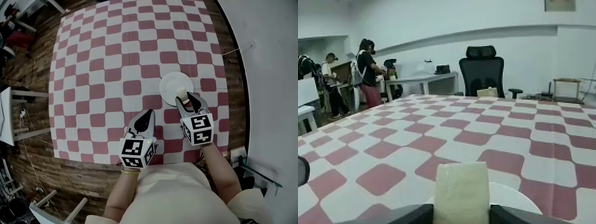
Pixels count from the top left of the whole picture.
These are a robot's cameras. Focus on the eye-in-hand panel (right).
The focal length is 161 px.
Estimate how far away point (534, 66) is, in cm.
240.6
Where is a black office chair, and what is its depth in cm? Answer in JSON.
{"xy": [480, 70], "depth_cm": 180.5}
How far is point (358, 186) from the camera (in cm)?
24.7
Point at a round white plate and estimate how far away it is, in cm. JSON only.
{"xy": [520, 202], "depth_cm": 19.1}
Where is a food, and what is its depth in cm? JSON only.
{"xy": [460, 195], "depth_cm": 9.6}
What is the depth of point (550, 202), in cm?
19.5
